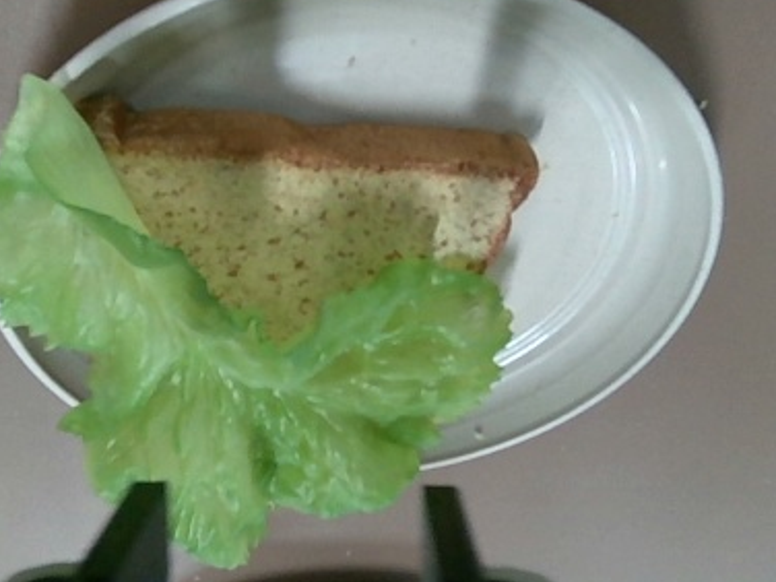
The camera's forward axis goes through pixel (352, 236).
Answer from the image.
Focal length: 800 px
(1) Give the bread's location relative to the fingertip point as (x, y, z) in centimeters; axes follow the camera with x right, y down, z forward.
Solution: (0.0, -6.8, 3.3)
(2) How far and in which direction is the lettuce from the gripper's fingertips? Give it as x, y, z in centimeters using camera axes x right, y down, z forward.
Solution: (-1.7, -1.7, 4.9)
